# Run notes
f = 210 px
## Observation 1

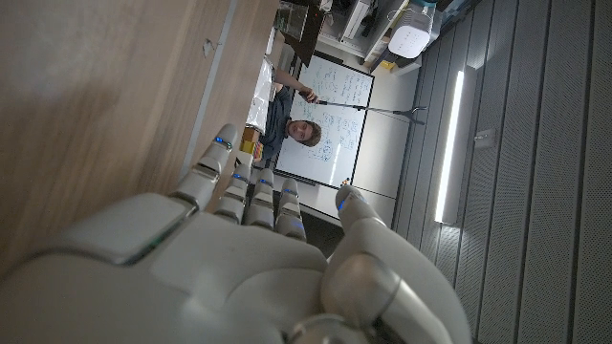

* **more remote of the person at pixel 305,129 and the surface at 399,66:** the surface at 399,66
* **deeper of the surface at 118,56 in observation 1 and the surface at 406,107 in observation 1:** the surface at 406,107 in observation 1
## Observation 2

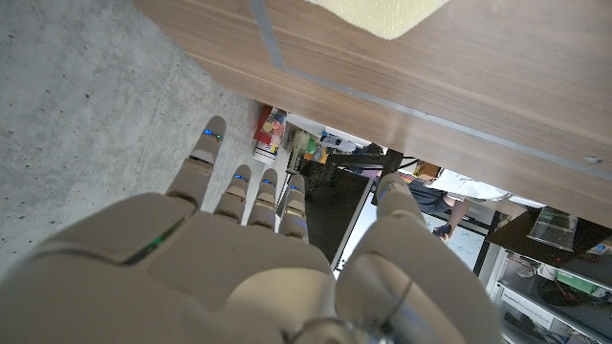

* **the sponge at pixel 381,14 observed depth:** 0.15 meters
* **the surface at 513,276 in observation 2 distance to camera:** 1.98 meters
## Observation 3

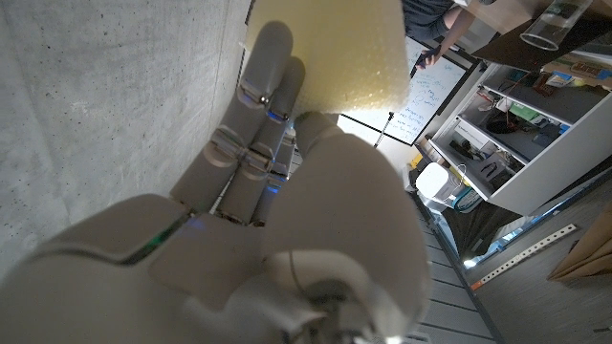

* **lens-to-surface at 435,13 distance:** 1.38 meters
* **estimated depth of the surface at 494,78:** 2.01 meters
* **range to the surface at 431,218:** 2.66 meters
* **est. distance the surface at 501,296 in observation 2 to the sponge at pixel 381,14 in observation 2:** 2.88 meters
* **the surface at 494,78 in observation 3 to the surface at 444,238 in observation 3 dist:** 1.59 meters
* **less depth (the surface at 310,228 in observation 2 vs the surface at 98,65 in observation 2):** the surface at 98,65 in observation 2
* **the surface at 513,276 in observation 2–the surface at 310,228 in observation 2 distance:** 2.28 meters
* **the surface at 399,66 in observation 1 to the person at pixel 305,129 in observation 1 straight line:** 1.55 meters
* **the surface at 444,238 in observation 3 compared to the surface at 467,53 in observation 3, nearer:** the surface at 467,53 in observation 3
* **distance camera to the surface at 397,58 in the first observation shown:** 2.36 meters
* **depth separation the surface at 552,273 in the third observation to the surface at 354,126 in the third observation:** 0.90 meters
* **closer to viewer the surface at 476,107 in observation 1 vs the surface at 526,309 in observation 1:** the surface at 526,309 in observation 1
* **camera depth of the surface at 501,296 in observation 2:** 2.02 meters
